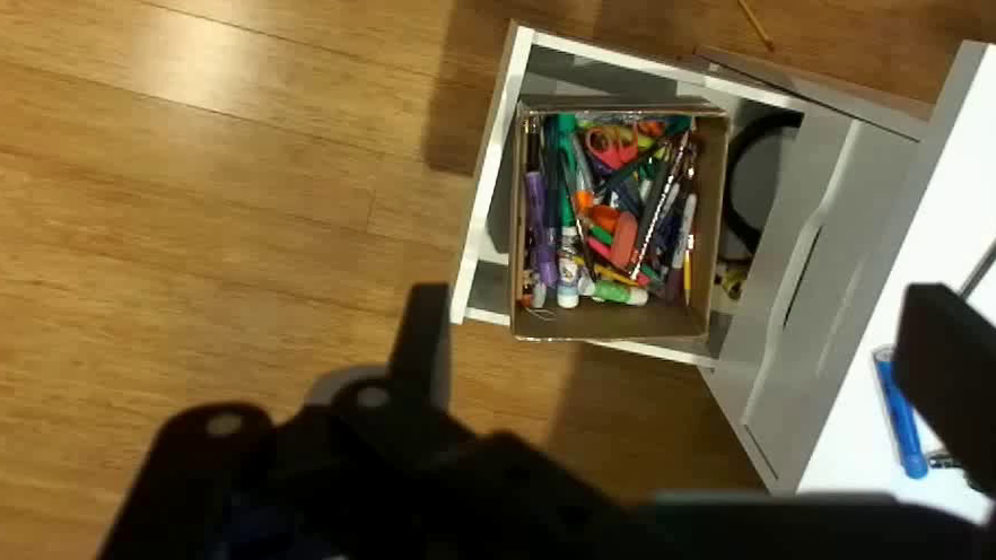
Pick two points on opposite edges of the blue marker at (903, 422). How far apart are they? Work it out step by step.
Real size ≈ 11.5 cm
Edges: (882, 345), (918, 477)
Apparent size = √((918 − 882)² + (477 − 345)²) = 137 px
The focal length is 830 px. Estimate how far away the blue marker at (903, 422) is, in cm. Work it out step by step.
Depth = focal length × real size ÷ apparent size = 830 × 11.5 ÷ 137 = 69.7 cm
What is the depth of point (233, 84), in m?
1.297
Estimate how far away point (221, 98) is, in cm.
130.2
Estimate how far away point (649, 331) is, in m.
0.873
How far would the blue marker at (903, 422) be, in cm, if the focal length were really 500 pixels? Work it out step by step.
Depth = focal length × real size ÷ apparent size = 500 × 11.5 ÷ 137 = 42.0 cm
